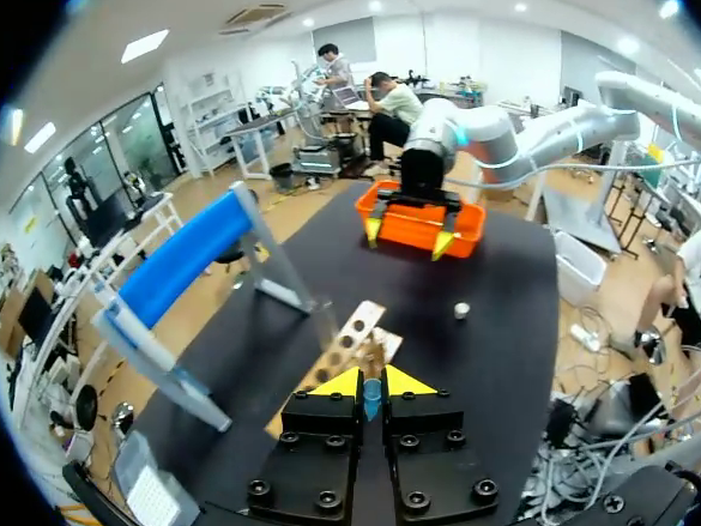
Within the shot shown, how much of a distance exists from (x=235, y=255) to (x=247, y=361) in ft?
3.504

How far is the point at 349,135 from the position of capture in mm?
2689

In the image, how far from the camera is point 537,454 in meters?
0.577

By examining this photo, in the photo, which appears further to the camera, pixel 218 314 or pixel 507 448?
pixel 218 314

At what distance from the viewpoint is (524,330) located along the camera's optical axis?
0.388 meters

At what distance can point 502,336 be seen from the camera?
15.38 inches

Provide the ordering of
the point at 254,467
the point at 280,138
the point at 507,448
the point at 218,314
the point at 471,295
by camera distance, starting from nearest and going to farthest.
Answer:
the point at 507,448, the point at 254,467, the point at 471,295, the point at 218,314, the point at 280,138

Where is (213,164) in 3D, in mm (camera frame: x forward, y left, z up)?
(3796, 2434, 1741)

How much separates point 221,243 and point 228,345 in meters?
0.239

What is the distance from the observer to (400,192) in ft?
1.262

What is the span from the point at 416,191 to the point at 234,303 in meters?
0.456

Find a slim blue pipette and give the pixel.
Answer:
(373,398)

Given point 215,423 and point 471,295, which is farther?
point 471,295

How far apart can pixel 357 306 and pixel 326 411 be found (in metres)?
0.421

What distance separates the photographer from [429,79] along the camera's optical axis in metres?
3.743

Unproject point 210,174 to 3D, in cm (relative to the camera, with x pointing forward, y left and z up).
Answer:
(388.6, 253.9, 160.2)

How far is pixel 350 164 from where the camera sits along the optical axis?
2783 mm

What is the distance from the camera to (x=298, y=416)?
73mm
